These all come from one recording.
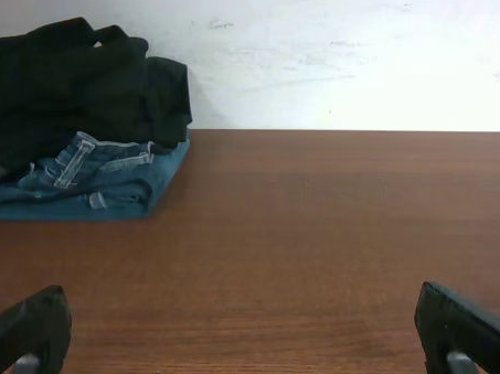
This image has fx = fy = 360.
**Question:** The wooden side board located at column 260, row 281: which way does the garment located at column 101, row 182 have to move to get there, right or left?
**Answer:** Right.

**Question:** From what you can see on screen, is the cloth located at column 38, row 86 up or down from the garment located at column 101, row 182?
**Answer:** Up.

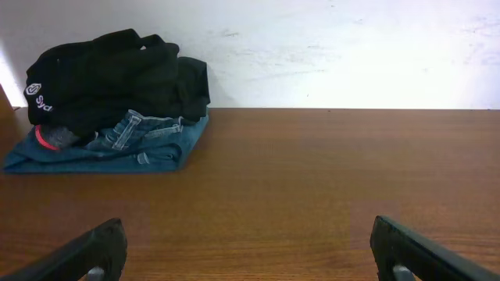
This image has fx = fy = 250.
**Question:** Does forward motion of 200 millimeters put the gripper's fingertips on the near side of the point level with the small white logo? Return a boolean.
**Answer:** True

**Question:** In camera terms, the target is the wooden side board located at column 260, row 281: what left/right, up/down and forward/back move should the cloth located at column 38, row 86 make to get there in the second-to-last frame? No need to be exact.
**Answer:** 226 millimeters right, then 188 millimeters down, then 38 millimeters back.

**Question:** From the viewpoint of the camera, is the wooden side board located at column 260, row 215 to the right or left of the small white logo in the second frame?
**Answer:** Right.

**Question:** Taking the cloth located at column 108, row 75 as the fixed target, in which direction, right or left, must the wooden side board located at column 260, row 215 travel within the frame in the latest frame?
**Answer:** Left.

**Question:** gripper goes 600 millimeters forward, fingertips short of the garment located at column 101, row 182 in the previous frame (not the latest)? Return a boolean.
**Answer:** False

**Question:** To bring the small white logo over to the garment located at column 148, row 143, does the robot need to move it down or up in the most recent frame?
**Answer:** Down.

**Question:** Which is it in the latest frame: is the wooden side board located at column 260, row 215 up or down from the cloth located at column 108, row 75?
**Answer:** Down.

